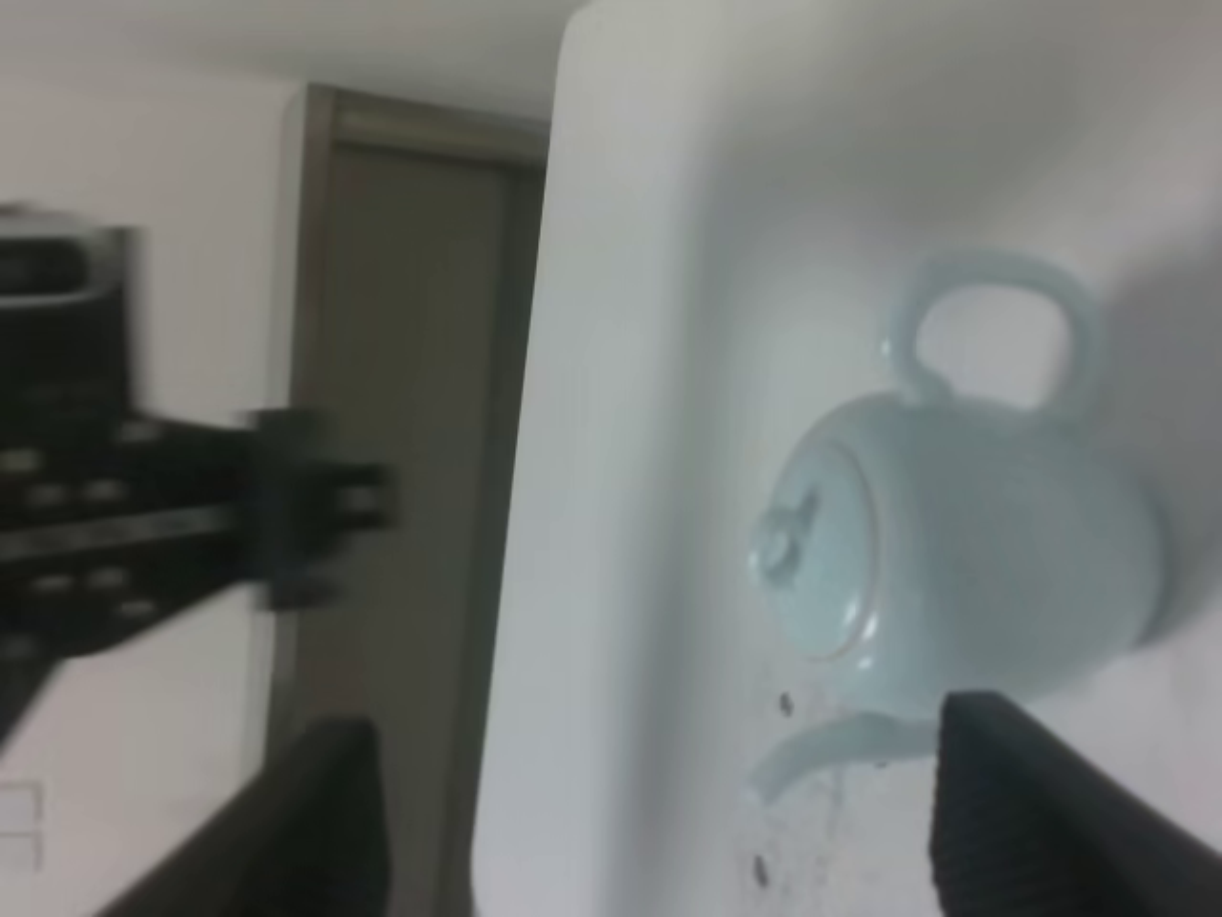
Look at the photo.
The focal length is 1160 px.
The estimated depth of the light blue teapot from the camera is 223 mm.
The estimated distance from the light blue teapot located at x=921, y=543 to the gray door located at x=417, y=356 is 848 mm.
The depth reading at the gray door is 1031 mm.
